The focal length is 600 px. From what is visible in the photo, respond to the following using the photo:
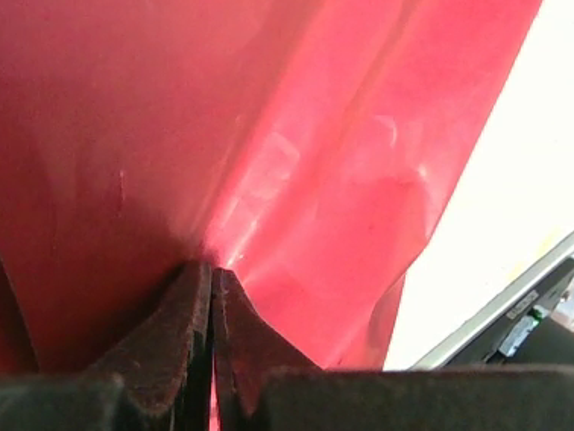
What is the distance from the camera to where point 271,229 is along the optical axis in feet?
0.524

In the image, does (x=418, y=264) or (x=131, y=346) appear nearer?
(x=131, y=346)

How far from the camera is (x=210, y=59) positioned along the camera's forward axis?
0.118 meters

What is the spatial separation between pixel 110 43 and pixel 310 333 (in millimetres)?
122

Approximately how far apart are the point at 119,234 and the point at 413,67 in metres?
0.102

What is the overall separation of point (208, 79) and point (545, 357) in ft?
1.413

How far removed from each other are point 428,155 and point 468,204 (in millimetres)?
89

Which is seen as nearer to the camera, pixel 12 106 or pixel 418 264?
pixel 12 106

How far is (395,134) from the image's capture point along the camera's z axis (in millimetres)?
186

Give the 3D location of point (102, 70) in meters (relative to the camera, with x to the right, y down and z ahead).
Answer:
(-0.032, -0.025, 0.100)

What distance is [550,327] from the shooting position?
0.487m

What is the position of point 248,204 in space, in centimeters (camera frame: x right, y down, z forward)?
(-1.0, -0.3, 15.0)

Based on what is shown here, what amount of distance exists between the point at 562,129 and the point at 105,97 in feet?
0.945

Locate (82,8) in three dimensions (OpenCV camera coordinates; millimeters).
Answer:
(-33, -34, 92)

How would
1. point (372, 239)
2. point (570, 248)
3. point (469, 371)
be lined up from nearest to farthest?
point (469, 371) < point (372, 239) < point (570, 248)

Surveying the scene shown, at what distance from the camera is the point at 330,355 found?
210 millimetres

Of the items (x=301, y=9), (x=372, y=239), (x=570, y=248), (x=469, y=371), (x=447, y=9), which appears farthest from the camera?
(x=570, y=248)

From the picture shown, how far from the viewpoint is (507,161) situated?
292 mm

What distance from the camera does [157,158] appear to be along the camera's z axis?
0.120 meters

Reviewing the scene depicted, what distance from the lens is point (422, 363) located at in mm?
394

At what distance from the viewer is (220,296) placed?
119 millimetres

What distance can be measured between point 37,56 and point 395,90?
11.3cm

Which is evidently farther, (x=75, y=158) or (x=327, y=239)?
(x=327, y=239)
